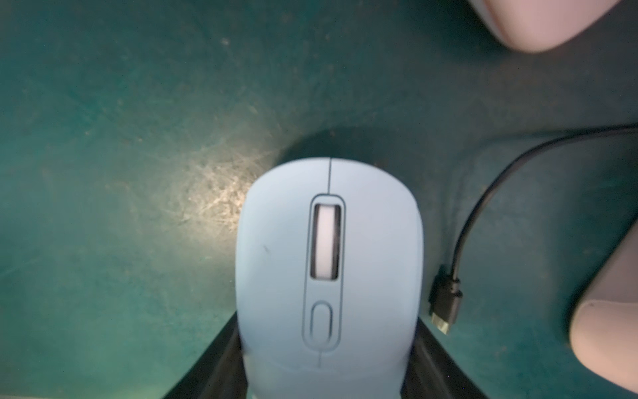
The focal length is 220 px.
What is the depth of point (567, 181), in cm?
8.7
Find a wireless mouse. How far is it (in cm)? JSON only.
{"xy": [328, 259], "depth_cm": 6.5}
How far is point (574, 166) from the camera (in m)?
0.086
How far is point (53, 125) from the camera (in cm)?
8.3
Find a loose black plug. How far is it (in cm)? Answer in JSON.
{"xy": [445, 300], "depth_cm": 10.4}
